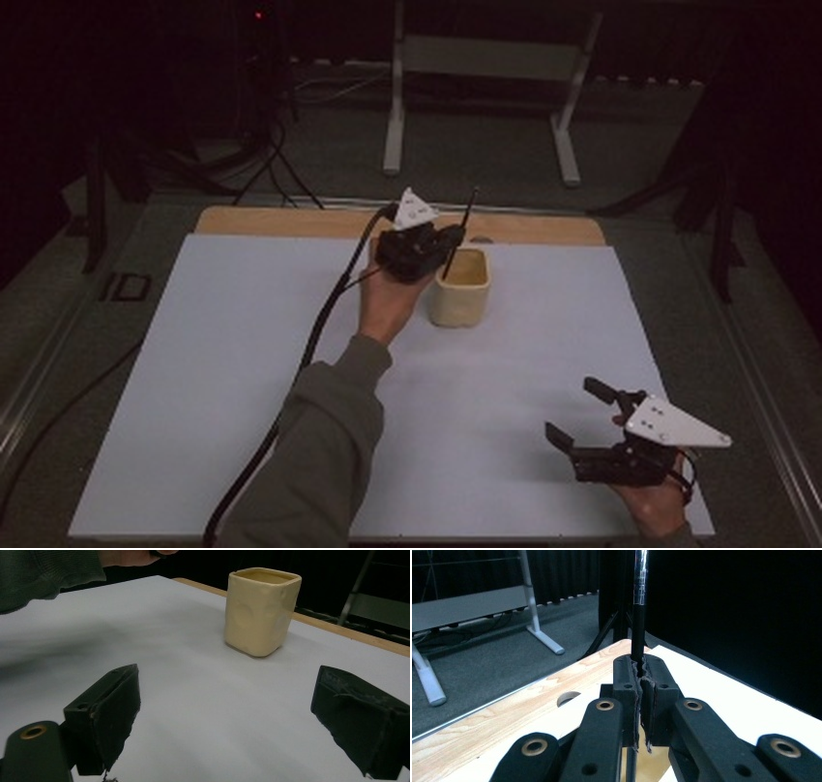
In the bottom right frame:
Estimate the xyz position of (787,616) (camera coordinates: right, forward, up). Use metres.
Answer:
(0.501, 0.605, 0.144)

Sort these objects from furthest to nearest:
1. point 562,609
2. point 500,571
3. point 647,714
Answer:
point 562,609
point 500,571
point 647,714

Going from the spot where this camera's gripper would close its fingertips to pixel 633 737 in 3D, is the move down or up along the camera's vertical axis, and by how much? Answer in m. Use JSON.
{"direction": "down", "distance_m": 0.022}

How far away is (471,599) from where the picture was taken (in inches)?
52.46

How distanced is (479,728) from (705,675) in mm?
407

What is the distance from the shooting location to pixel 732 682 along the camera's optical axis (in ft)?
1.327

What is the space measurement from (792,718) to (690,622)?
587mm

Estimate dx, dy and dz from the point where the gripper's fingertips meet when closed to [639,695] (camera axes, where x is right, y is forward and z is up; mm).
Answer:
(-1, -25, -6)

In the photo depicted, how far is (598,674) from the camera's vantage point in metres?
0.431

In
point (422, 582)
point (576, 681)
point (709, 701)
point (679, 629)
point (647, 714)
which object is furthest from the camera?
point (422, 582)

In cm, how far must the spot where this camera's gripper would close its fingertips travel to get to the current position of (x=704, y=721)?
5.1

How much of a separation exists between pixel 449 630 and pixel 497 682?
84.7 cm

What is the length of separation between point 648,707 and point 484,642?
1822 mm

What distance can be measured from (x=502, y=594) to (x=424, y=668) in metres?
0.657

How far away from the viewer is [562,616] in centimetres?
203.2

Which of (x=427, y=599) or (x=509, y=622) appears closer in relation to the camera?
(x=427, y=599)

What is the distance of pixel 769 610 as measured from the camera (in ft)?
2.079

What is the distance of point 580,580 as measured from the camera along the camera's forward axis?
2393 mm

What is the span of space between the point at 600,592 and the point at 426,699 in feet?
3.867

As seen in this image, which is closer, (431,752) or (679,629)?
(431,752)

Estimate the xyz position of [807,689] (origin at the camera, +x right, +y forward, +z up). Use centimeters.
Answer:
(59.0, 63.9, -7.4)

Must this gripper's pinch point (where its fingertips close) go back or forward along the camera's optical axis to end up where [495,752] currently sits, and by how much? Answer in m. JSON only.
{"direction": "forward", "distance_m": 0.151}

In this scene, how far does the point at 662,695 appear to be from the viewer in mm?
78

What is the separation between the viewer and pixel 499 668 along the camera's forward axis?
1363 millimetres

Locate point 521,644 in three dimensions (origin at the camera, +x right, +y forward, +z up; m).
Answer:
(-0.724, 1.605, 0.164)

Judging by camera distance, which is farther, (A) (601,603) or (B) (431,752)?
(A) (601,603)

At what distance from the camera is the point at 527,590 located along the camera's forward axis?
1.503 m
